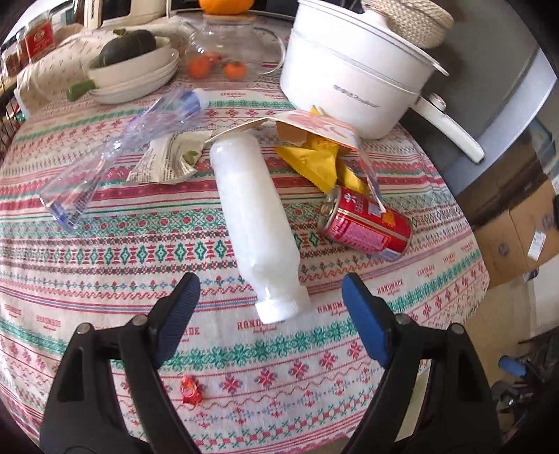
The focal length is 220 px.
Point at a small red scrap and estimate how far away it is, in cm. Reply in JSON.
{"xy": [190, 389], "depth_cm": 11.8}
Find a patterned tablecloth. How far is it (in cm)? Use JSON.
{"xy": [105, 251], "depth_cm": 15.2}
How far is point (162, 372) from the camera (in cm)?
12.0
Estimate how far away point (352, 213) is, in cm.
17.0
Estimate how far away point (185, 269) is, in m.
0.167
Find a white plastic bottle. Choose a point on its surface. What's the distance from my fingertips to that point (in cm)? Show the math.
Where the fingertips would meet: pixel (270, 276), depth ≈ 13.1 cm
White plastic bottle: pixel (255, 223), depth ≈ 15.5 cm
Forward = object depth - fingertip depth = 15.5 - 13.1 = 2.4 cm
Right of the fingertips ≈ -1.1 cm
Down from the fingertips ≈ -3.2 cm
Distance = √(forward² + right² + down²) = √(2.4² + (-1.1)² + (-3.2)²) = 4.1 cm
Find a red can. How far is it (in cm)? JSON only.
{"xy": [366, 227], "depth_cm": 17.1}
